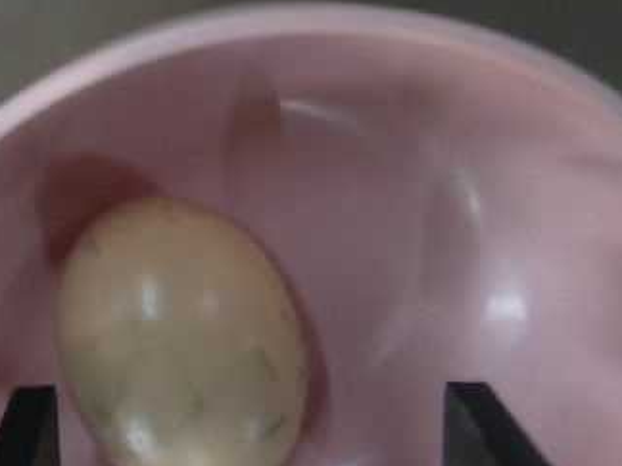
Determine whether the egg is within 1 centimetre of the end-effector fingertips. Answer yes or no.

no

